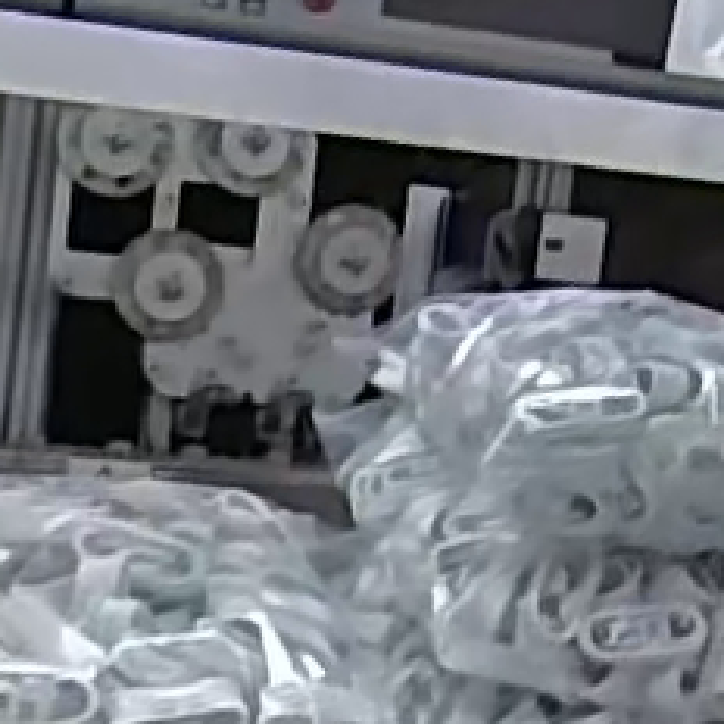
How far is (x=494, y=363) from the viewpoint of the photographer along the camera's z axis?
93.2 centimetres

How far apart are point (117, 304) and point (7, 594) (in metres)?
1.528

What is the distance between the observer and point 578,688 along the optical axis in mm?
886

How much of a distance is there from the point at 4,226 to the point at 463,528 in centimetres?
176.7

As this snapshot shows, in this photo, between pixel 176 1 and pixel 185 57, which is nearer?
pixel 185 57

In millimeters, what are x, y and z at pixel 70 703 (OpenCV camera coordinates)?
(-129, 152, 825)

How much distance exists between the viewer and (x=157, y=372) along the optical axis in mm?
2411

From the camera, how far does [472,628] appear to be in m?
0.860

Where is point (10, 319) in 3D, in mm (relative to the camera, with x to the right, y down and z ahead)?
(-493, -60, 2606)

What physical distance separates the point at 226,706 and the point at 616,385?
0.791 ft

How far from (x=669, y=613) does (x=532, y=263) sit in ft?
5.310

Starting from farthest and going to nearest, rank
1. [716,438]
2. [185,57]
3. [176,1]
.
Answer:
1. [176,1]
2. [185,57]
3. [716,438]

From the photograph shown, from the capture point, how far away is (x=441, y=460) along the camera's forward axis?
989mm

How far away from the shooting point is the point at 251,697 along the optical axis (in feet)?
2.788

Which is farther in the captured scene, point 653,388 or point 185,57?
point 185,57

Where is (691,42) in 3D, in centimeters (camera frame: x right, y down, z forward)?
(11.5, -11.2, 62.5)

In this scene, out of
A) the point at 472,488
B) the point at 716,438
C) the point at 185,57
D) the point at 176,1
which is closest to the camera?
the point at 716,438

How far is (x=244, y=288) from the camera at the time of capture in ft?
7.970

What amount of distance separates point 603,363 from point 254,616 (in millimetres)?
211

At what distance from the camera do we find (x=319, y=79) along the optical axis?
1430 mm

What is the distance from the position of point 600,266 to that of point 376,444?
4.536 ft

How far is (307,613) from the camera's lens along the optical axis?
90.1 centimetres
